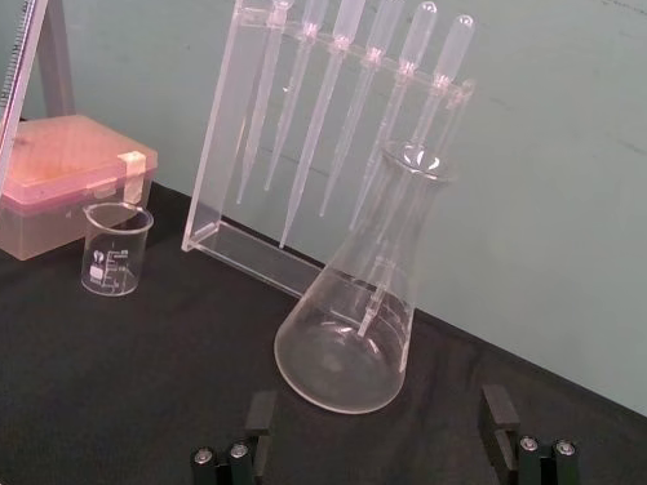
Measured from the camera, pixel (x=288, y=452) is 0.27m away.
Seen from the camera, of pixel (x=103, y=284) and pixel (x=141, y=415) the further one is pixel (x=103, y=284).
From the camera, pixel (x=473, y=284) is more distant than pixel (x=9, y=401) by 0.40m.
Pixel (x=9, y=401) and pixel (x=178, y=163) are 0.57m apart.
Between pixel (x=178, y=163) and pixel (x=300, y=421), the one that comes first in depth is pixel (x=300, y=421).
